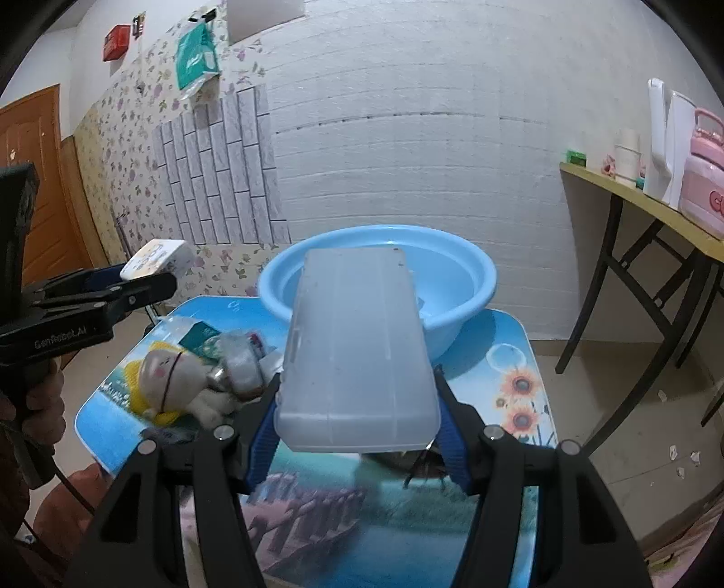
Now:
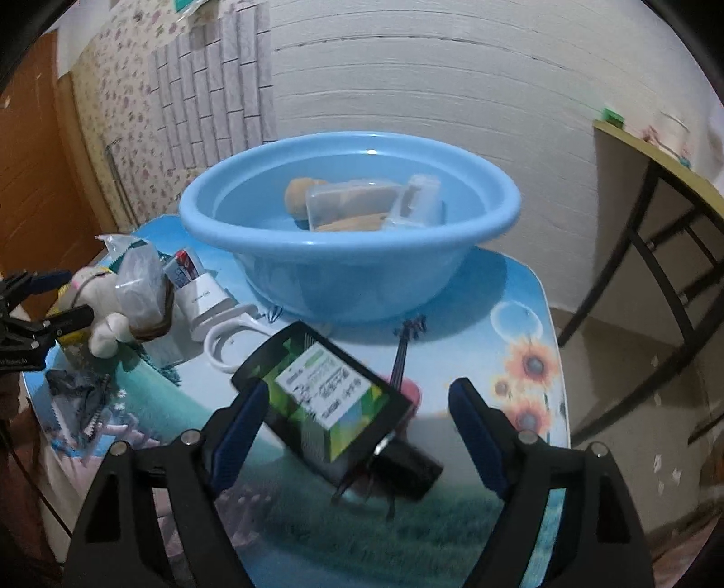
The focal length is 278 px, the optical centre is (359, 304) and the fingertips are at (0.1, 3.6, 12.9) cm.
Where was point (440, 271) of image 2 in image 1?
[449, 334]
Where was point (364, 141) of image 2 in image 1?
[383, 233]
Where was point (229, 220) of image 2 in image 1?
[293, 305]
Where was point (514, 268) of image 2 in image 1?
[501, 319]
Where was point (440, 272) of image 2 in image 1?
[449, 335]
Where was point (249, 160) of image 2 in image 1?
[297, 255]
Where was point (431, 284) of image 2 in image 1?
[444, 343]
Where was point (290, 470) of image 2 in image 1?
[372, 472]
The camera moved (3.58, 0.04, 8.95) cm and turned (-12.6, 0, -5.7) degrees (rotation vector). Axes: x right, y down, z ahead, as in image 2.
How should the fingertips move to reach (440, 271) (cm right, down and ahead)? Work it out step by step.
In image 1: (449, 334)
Lens distortion: too large to triangulate
Depth by eye ≈ 16.6 cm
Right of the camera = (x - centre x) × depth / focal length = (440 - 359) × 16.6 / 278 = 4.8 cm
Down from the camera = (y - centre y) × depth / focal length = (271 - 304) × 16.6 / 278 = -2.0 cm
From the fingertips = (right, down, depth) - fingertips = (4.8, -2.0, 16.6) - (0.1, 3.6, 12.9) = (4.7, -5.6, 3.7) cm
Between the fingers? no
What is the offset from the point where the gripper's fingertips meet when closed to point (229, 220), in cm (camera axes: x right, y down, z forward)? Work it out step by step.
In image 1: (293, 305)
Lens distortion: too large to triangulate
Depth by eye ≈ 21.2 cm
Right of the camera ≈ -11.2 cm
Down from the camera ≈ -7.1 cm
From the fingertips = (right, down, depth) - fingertips = (-11.2, -7.1, 21.2) - (0.1, 3.6, 12.9) = (-11.3, -10.7, 8.3) cm
Between the fingers? no
